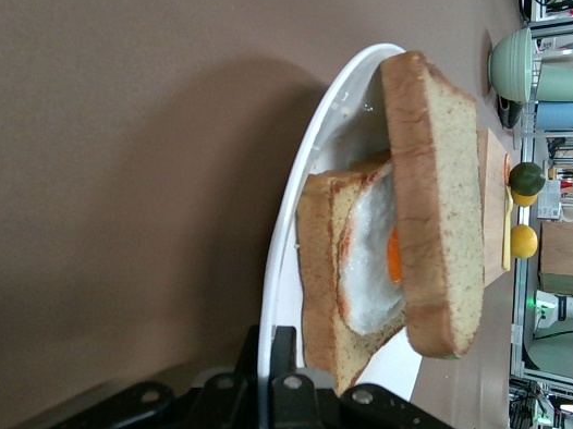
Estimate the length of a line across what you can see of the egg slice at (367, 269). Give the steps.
Real size ≈ 6.2 cm
Edges: (361, 192), (373, 331)
Size in the image = √((373 − 361)² + (331 − 192)²) = 140 px
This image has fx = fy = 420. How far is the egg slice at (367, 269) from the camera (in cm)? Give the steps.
Distance from the camera = focal length × real size ÷ size in the image = 420 × 6.2 ÷ 140 = 18.6 cm
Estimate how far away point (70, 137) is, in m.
0.11
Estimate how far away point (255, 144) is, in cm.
17.5
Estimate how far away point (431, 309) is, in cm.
16.1
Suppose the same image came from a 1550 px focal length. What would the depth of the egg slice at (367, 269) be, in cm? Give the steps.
Distance from the camera = focal length × real size ÷ size in the image = 1550 × 6.2 ÷ 140 = 68.6 cm
